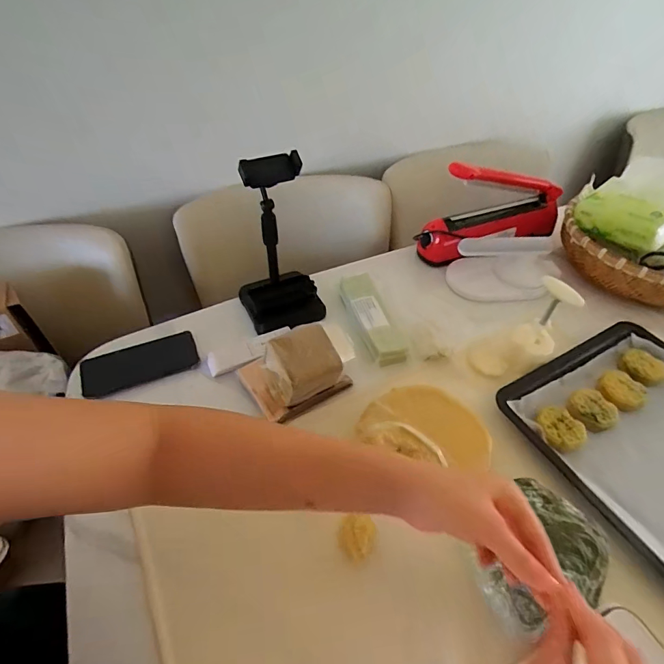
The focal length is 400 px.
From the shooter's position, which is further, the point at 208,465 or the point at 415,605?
the point at 415,605

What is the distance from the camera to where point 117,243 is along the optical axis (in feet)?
2.36

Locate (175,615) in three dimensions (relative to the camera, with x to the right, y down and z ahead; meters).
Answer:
(-0.153, 0.277, 0.395)

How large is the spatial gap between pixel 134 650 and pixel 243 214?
659 millimetres

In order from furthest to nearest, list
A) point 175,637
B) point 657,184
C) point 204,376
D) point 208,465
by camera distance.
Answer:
point 657,184
point 204,376
point 175,637
point 208,465

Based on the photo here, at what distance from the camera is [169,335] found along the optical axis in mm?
635

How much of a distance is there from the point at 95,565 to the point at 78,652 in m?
0.07

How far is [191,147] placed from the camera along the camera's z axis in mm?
543

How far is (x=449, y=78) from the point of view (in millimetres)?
1013

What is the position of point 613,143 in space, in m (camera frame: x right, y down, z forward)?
(0.825, -0.553, 1.181)

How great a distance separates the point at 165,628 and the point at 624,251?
84.2cm

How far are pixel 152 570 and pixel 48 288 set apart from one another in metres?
0.55

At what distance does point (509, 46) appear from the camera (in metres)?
0.96

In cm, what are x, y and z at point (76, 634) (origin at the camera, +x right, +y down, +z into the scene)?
(-24.7, 29.2, 39.0)

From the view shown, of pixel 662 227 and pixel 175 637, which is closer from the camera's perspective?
pixel 175 637

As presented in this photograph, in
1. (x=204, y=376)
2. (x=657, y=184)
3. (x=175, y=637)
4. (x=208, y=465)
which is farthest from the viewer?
(x=657, y=184)

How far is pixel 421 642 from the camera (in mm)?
389

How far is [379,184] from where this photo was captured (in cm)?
87.4

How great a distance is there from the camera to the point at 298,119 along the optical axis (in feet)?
2.85

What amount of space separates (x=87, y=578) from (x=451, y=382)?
1.658ft

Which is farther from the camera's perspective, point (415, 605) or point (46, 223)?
point (46, 223)

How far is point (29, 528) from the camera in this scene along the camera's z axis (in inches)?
25.36

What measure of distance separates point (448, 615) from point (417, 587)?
3.6 centimetres
